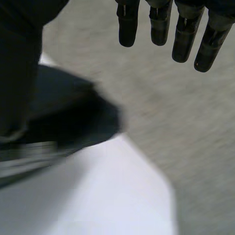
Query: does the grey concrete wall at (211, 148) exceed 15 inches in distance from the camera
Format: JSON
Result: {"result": true}
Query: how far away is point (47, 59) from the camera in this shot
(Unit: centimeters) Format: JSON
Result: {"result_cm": 62.5}
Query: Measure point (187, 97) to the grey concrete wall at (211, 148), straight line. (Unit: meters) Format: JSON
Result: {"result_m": 0.175}
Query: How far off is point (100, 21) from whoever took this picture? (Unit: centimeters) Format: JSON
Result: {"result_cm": 57.0}
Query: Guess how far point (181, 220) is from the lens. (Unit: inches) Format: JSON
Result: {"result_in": 27.1}
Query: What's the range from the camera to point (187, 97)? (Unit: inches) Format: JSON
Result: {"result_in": 22.6}
